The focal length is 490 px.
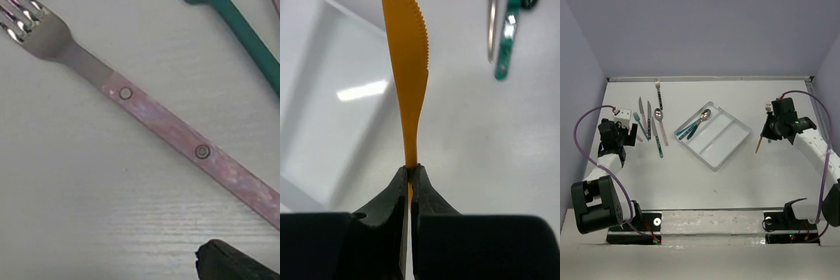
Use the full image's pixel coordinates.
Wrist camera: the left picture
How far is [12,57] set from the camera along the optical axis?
0.864 feet

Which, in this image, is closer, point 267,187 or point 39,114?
point 267,187

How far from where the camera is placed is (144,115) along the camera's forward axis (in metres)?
0.232

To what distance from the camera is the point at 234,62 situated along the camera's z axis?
235mm

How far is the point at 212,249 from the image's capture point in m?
0.136

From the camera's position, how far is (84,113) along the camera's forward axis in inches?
9.68

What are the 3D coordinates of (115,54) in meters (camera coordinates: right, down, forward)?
(-0.013, -0.042, 0.250)

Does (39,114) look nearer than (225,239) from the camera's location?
No

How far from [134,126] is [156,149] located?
0.052 feet

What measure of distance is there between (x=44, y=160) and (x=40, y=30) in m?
0.070

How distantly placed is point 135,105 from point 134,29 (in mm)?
43

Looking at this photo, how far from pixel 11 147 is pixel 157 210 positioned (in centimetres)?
8.5

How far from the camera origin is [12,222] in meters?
0.241

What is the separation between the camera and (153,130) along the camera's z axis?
0.230 m

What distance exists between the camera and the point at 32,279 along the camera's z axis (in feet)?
0.757

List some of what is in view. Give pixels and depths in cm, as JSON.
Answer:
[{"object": "pink fork", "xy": [141, 107], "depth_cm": 23.3}]

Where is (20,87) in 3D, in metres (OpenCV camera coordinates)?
(-0.064, -0.028, 0.258)
